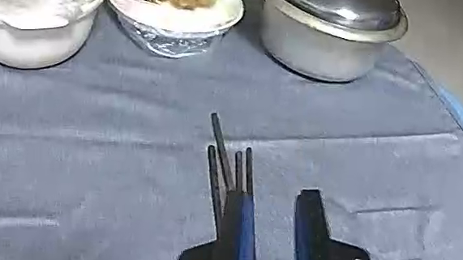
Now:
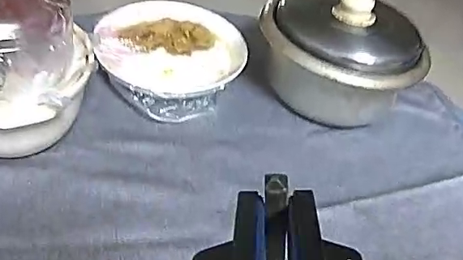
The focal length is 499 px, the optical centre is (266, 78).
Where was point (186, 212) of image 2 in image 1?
[170, 124]
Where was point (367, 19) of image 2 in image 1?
out of view
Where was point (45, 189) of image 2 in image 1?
[49, 93]
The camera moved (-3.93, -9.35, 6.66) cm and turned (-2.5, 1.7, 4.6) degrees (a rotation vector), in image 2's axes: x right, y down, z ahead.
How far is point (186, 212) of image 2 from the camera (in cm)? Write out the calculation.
Same point in image 1: (170, 124)
Lens distortion: too large to triangulate
Depth by eye ≈ 46.5 cm
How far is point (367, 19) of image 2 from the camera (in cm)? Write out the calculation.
Same point in image 1: out of view, so can't triangulate
Depth by eye ≈ 59.0 cm
